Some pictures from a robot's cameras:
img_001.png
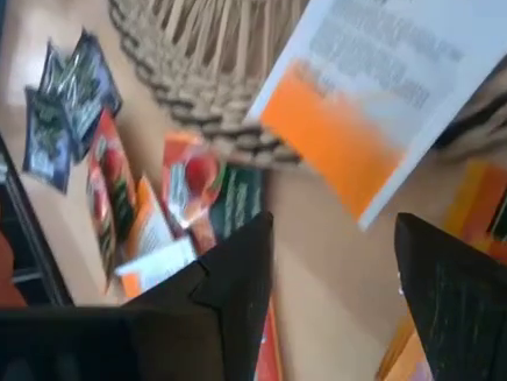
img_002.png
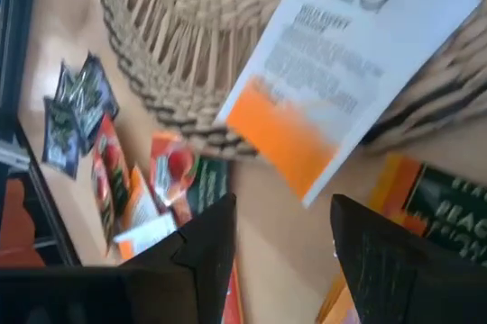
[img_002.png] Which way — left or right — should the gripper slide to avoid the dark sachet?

right

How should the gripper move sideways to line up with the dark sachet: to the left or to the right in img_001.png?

left

